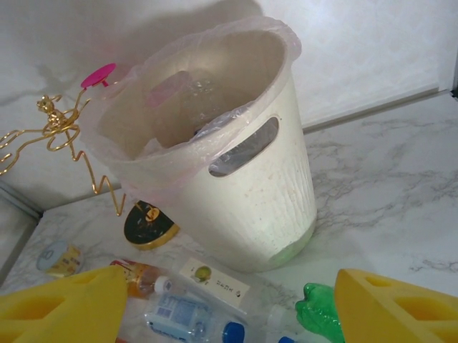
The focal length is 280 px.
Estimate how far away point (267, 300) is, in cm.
39.4
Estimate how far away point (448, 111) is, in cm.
53.7
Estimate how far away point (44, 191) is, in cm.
85.3
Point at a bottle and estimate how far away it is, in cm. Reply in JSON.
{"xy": [145, 279], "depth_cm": 48.9}
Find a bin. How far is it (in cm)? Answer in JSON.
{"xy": [250, 214], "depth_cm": 34.6}
